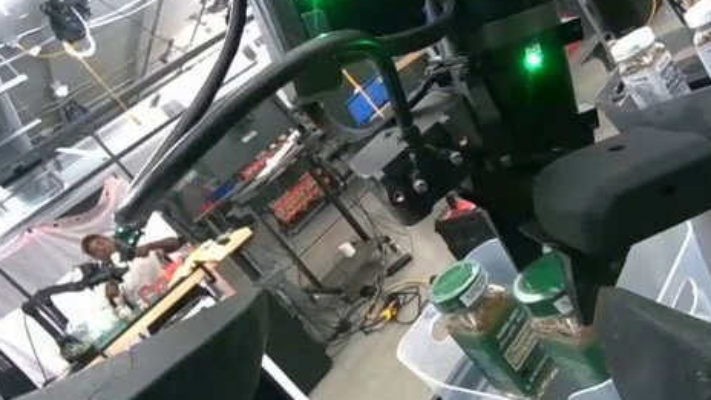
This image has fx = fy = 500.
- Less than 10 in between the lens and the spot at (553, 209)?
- Yes
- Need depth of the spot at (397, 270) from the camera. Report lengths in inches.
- About 130.2 in
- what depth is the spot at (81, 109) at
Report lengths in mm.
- About 4448 mm
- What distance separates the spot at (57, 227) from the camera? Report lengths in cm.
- About 383.5 cm
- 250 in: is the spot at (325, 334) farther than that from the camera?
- No
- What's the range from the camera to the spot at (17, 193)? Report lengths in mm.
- About 4010 mm
